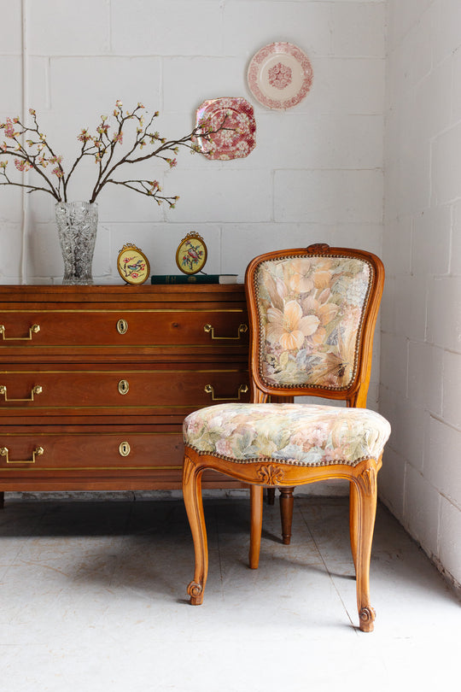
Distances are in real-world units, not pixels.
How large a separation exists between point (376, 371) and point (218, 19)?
1.74 metres

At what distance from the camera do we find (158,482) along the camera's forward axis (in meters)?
2.30

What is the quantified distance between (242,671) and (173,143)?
6.78 ft

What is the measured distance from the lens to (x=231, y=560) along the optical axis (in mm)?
2234

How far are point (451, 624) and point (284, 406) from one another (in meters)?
0.80

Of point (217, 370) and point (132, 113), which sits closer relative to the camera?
point (217, 370)

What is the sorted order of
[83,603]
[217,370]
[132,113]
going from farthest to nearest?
[132,113]
[217,370]
[83,603]

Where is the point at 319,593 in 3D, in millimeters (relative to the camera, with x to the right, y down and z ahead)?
(287, 795, 2002)

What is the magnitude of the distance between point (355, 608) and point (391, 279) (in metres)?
1.43

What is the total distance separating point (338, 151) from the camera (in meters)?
2.82

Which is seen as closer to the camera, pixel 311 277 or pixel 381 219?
pixel 311 277

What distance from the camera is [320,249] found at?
221cm

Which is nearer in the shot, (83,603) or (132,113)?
(83,603)

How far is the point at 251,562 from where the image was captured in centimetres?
217

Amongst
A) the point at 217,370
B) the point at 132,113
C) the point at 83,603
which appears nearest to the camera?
the point at 83,603

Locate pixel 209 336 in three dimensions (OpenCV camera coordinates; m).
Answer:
(-0.08, -0.04, 2.28)

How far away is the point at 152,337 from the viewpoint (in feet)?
7.45

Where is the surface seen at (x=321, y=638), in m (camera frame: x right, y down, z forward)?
(0.25, 0.82, 1.74)

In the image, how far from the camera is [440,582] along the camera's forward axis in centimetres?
207

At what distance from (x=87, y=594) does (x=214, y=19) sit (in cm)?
239

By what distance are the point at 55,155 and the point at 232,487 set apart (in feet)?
5.37

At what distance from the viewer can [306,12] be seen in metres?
2.75

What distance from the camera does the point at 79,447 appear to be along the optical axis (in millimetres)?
2291
